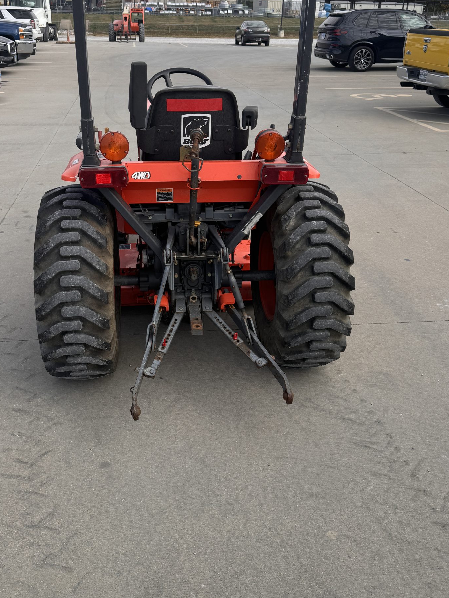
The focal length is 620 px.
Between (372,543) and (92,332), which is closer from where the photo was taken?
(372,543)

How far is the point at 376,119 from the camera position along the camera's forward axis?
11.6 meters

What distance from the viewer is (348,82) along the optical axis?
1634 centimetres

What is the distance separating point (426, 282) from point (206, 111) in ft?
8.45

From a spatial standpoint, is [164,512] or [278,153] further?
[278,153]

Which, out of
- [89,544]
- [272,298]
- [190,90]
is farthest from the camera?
[272,298]

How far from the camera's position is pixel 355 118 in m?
11.7

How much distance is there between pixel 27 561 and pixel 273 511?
103 centimetres

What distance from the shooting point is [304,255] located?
10.7 feet

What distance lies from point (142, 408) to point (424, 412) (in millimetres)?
1530

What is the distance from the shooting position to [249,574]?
8.04 ft

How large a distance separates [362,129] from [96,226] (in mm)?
8537

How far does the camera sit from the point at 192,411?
3.37 m

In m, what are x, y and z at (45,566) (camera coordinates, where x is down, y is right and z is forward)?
(1.04, -0.69, 2.42)

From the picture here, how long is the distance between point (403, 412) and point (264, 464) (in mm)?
909

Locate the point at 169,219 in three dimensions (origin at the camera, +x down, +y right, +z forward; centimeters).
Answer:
(-45, -31, 346)

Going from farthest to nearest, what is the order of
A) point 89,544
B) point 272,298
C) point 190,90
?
point 272,298 → point 190,90 → point 89,544

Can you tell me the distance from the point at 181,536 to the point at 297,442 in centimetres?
83

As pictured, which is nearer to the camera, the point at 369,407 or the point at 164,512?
the point at 164,512

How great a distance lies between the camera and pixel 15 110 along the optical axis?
11.9 m

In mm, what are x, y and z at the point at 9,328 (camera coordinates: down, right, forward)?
(196, -1457, 4150)

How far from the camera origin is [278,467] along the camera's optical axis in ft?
9.82

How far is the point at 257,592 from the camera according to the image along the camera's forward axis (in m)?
2.37
